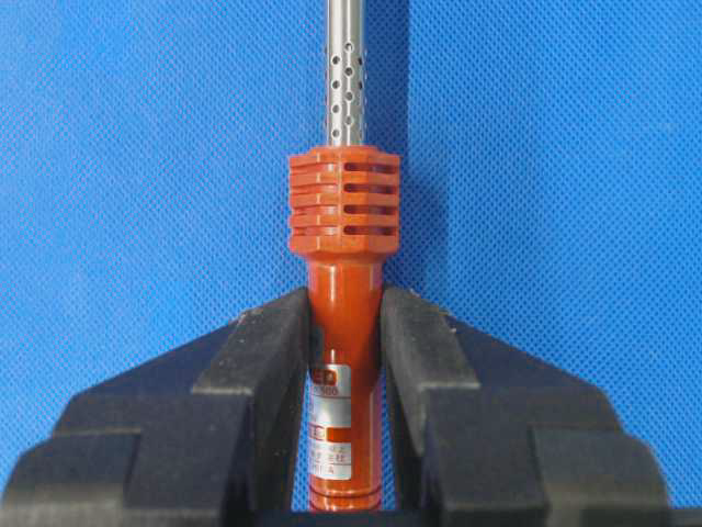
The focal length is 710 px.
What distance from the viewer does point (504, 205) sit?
0.155 meters

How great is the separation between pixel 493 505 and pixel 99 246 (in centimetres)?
12.1

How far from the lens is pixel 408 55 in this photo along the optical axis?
0.156m

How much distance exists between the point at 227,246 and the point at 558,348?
0.252 ft

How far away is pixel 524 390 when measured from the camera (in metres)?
0.084

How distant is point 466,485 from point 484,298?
90mm

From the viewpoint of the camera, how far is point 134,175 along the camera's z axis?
0.161 m

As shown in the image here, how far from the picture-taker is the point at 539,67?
155 millimetres

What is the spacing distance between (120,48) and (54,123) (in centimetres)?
2.3

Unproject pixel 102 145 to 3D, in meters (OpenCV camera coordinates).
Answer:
(-0.055, -0.029, 0.162)

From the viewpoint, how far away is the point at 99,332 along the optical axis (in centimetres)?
16.2

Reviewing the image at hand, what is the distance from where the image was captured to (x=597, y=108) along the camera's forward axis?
154 millimetres

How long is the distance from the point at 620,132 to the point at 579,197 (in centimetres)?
1.6

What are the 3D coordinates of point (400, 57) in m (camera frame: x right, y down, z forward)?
(0.012, -0.047, 0.156)

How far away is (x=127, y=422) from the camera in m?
0.078

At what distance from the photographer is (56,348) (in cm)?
16.3

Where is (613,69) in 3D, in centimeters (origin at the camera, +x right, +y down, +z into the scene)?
(5.8, -4.4, 15.4)

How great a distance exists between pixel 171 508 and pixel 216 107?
11.2cm
